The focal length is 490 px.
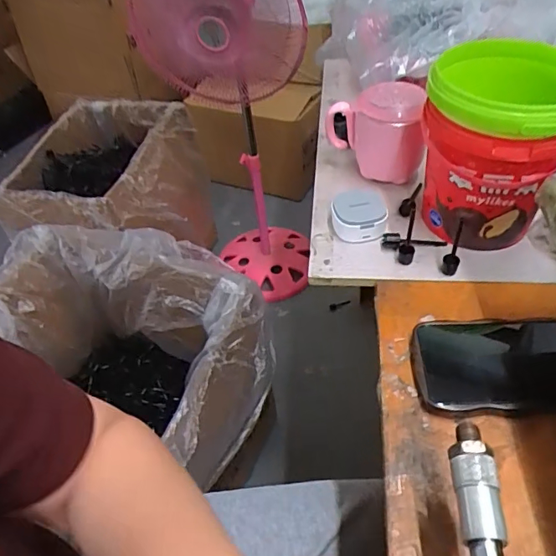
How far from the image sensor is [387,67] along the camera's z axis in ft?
1.72

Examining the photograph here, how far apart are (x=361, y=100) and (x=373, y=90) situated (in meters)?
0.02

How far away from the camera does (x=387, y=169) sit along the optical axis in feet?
1.77

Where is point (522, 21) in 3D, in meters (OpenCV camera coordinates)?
(0.257, -0.270, 0.495)

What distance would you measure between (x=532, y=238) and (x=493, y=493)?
309 mm

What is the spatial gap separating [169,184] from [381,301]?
0.90 meters

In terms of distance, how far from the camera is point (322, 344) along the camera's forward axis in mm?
1291

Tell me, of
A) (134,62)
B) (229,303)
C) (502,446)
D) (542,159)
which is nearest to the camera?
(502,446)

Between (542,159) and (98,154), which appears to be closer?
(542,159)

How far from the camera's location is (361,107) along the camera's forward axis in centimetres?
49.1

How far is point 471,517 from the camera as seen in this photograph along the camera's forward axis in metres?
0.24

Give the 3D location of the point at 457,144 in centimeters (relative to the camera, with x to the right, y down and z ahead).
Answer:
(15.0, -11.1, 39.6)

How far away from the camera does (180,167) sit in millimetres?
1259

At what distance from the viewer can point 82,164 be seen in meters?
1.27

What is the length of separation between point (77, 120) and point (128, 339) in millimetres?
666

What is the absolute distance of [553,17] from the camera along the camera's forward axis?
468 millimetres

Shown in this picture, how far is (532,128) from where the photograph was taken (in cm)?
35.2

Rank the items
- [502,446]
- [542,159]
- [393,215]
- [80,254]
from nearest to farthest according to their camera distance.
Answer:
1. [502,446]
2. [542,159]
3. [393,215]
4. [80,254]

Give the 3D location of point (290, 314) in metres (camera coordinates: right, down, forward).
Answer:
(0.035, 0.102, 1.369)

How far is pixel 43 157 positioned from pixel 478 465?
1287mm

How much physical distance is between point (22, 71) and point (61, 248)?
136.5 centimetres

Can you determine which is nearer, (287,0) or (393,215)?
(393,215)

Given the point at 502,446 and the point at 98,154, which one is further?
the point at 98,154
